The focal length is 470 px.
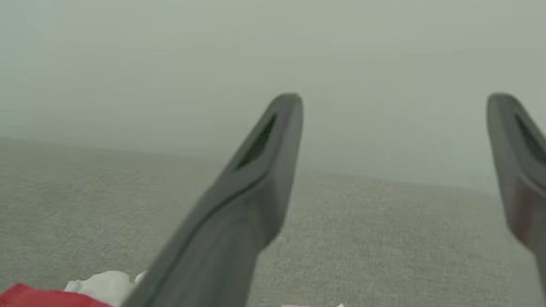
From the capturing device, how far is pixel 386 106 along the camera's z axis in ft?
1.959

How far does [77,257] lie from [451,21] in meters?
0.435

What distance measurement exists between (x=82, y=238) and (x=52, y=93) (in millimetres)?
479

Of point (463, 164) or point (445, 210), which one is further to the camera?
point (463, 164)

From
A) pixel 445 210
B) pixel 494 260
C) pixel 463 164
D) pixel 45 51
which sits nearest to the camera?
pixel 494 260

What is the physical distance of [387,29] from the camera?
55.0cm

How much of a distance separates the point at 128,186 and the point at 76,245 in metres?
0.087

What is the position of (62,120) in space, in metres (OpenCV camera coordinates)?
(-0.322, -0.057, 0.819)

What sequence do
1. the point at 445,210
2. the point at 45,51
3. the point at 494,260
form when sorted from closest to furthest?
the point at 494,260 < the point at 445,210 < the point at 45,51

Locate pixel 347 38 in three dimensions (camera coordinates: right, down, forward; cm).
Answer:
(9.2, -14.7, 57.5)

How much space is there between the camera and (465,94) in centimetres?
54.9

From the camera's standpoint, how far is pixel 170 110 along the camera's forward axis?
0.731 meters

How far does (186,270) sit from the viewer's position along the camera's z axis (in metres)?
0.076

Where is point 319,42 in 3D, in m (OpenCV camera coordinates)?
(0.059, -0.144, 0.592)

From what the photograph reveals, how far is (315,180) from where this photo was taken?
1.512ft

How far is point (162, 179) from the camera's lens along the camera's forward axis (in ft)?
1.569

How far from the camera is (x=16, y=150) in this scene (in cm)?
58.0

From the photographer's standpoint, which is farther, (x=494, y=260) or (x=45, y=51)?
(x=45, y=51)

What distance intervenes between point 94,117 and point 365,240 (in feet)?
1.841

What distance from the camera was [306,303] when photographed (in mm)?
311

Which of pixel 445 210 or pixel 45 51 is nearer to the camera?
pixel 445 210

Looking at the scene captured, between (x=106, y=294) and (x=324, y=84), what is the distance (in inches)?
15.12

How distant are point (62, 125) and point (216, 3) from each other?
0.354 metres
